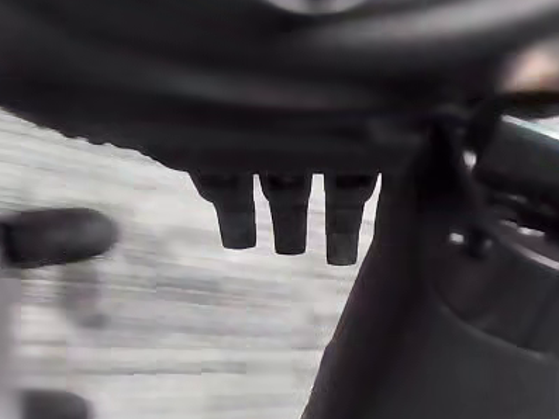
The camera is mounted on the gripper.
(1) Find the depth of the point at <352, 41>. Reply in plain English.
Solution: Roughly 5.0 cm.
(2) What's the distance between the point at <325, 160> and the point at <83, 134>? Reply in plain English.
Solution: Around 4.0 cm, point to point.
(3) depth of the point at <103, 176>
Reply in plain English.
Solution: Maybe 62.2 cm.
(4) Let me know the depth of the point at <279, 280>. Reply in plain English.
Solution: The camera is 71.2 cm from the point at <279, 280>.
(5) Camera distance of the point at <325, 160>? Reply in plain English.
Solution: About 6.4 cm.
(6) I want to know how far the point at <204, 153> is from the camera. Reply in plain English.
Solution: It's roughly 7.4 cm from the lens.
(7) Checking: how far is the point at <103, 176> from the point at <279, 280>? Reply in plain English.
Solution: Straight line: 29.9 cm.
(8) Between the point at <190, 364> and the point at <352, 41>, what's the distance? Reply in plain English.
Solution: Estimated: 69.3 cm.
